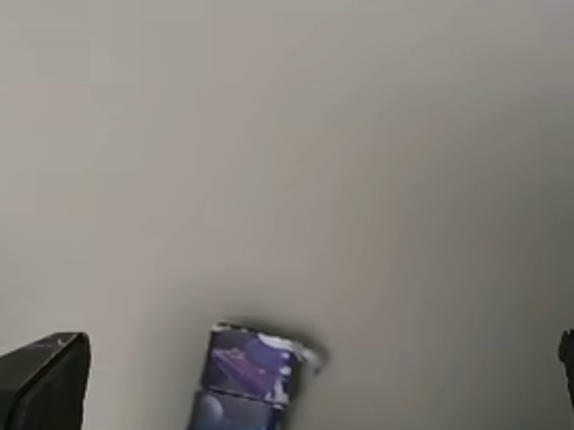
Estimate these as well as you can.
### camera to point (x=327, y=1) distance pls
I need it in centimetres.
18.5 cm

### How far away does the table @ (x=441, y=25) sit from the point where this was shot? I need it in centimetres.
18.3 cm

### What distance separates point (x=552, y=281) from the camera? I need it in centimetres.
16.8 cm

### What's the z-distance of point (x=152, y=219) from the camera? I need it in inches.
6.9 in

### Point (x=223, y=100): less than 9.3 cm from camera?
No

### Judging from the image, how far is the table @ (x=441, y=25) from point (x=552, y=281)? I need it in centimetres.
5.9 cm

